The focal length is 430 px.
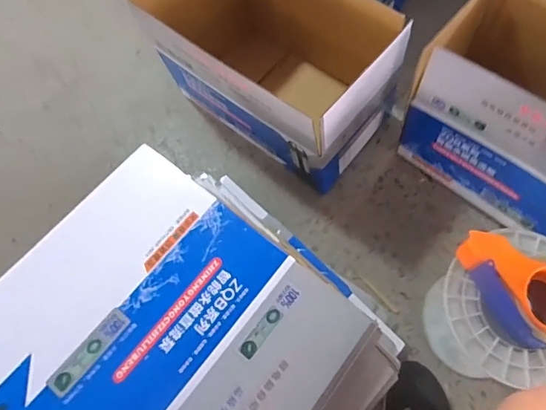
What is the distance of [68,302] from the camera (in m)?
0.656

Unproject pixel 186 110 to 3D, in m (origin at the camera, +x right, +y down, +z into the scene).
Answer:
(-0.179, -0.205, 0.938)

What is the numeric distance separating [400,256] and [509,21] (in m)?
0.455

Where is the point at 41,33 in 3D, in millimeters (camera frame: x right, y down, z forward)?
(-527, -401, 1042)

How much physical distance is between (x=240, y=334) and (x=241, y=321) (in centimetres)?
1.4

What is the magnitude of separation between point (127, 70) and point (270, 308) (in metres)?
0.681

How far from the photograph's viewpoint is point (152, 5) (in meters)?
0.742

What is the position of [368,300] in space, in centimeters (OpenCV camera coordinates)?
(15.1, 14.6, 66.5)

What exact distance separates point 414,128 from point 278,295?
15.43 inches

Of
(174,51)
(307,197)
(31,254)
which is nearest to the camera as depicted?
(31,254)

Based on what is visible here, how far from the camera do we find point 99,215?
0.655 metres

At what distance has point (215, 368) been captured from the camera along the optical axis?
20.63 inches

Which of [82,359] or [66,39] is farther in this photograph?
[66,39]

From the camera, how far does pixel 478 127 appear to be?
62.2 cm

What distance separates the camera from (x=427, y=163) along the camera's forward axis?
77.1cm

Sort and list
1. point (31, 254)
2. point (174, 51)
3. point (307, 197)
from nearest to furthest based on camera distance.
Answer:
point (31, 254) < point (174, 51) < point (307, 197)

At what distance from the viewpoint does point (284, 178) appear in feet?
2.806

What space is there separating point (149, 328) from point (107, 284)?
6.29 inches

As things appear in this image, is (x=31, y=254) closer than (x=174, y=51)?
Yes

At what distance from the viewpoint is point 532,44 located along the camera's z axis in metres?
0.649

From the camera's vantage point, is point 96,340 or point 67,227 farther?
point 67,227

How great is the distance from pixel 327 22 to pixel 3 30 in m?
0.794

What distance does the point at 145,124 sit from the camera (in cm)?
93.8
